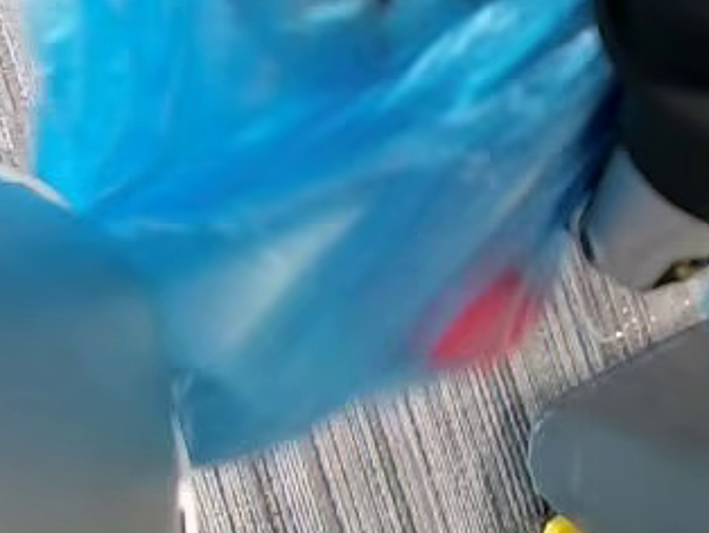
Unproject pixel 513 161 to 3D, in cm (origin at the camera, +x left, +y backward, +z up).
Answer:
(-1.9, -7.8, 1.2)

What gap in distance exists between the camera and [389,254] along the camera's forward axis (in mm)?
86

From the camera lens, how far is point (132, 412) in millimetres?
96

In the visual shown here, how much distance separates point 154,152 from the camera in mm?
91

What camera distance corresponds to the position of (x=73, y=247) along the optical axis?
0.093 m

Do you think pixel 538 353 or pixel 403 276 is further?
pixel 538 353

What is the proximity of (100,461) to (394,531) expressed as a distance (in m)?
0.561

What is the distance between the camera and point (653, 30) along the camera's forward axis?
0.055 metres

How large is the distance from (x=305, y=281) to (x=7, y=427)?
0.032 meters

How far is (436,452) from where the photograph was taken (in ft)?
2.016

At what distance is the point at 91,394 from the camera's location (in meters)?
0.091

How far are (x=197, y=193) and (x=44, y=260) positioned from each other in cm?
1.9

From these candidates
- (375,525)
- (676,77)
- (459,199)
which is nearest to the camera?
(676,77)

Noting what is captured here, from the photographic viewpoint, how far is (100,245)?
0.309 feet

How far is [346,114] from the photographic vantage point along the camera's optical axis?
0.080 metres

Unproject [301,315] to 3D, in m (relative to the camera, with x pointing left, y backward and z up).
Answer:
(0.006, -0.091, -0.006)

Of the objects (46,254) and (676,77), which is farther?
(46,254)

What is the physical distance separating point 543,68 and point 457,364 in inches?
1.79

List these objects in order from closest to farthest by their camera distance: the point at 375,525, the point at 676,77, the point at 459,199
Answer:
the point at 676,77, the point at 459,199, the point at 375,525

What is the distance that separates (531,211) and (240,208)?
35 millimetres

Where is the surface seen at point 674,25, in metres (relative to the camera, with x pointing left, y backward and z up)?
(-0.027, -0.052, 0.020)

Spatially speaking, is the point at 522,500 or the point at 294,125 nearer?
the point at 294,125

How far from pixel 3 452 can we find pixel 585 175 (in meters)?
0.066
